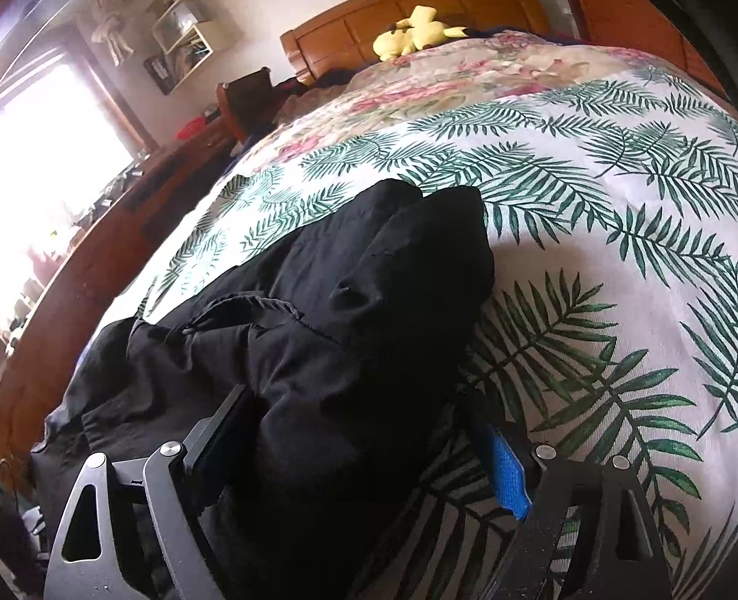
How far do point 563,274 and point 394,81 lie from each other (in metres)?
1.135

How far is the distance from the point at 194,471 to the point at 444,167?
299mm

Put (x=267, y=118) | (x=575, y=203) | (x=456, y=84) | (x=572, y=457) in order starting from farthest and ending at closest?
(x=267, y=118) → (x=456, y=84) → (x=575, y=203) → (x=572, y=457)

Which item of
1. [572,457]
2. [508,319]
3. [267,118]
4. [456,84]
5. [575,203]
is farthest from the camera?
[267,118]

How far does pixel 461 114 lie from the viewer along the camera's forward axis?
362mm

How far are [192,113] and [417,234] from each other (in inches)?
92.92

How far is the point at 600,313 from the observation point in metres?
0.110

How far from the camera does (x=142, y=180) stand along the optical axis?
3.286ft

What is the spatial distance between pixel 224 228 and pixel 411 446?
1.507 ft

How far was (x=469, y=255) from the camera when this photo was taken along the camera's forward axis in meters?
0.133

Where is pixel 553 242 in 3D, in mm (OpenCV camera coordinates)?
(111, -35, 150)

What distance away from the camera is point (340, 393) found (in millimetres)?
90

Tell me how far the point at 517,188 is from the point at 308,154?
42.2 centimetres

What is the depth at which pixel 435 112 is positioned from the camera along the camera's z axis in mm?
413

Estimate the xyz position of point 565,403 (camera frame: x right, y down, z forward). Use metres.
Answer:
(0.081, 0.041, 0.095)

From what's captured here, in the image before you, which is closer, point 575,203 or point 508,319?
point 508,319

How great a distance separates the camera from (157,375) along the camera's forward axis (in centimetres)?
13.6

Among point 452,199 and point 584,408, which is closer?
point 584,408

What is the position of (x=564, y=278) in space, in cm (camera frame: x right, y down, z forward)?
(10.4, -1.2, 13.2)

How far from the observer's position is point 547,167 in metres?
0.199

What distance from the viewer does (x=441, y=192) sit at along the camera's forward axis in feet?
0.483

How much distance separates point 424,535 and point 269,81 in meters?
1.723

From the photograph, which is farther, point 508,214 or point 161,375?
point 508,214
